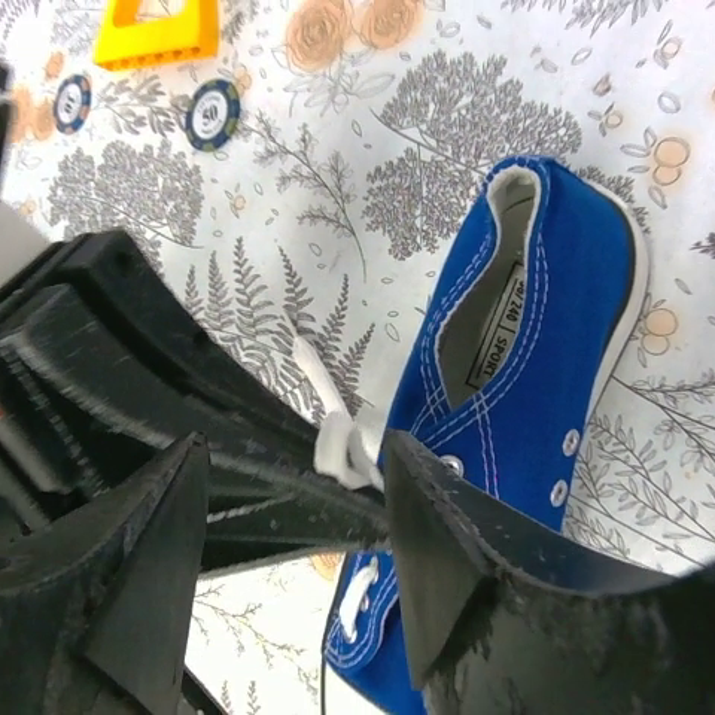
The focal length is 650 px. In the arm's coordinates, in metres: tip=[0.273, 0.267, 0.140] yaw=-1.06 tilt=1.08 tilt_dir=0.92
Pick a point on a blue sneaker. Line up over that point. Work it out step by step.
Blue sneaker: pixel (535, 304)
Going straight down, the gripper lands at: (502, 427)
Offset right in the picture: about 0.033 m
Offset up in the picture: about 0.039 m
Picture right, in the arm's axes = (cos(yaw), sin(yaw)) = (cos(-1.06), sin(-1.06)) = (0.489, -0.872)
Picture up, in the arm's axes = (-sin(yaw), cos(yaw)) = (0.872, 0.489)
Move = offset right * picture right + offset up * picture up = 0.033 * (0.489, -0.872) + 0.039 * (0.872, 0.489) = (0.050, -0.010) m
New position = tip + move = (0.273, 0.267) + (0.050, -0.010) = (0.323, 0.257) m
Distance to move = sqrt(0.050^2 + (-0.010)^2) = 0.051 m
Lined up to begin with (within 0.02 m)? 0.051 >= 0.02, so no
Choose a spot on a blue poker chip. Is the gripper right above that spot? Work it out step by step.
Blue poker chip: pixel (210, 127)
Going straight down, the gripper lands at: (502, 427)
Offset right in the picture: about -0.161 m
Offset up in the picture: about 0.166 m
Picture right, in the arm's axes = (cos(yaw), sin(yaw)) = (cos(-1.06), sin(-1.06)) = (0.489, -0.872)
Picture up, in the arm's axes = (-sin(yaw), cos(yaw)) = (0.872, 0.489)
Move = offset right * picture right + offset up * picture up = -0.161 * (0.489, -0.872) + 0.166 * (0.872, 0.489) = (0.066, 0.222) m
New position = tip + move = (0.273, 0.267) + (0.066, 0.222) = (0.339, 0.489) m
Distance to move = sqrt(0.066^2 + 0.222^2) = 0.232 m
Lined up (within 0.02 m)? 0.232 >= 0.02, so no
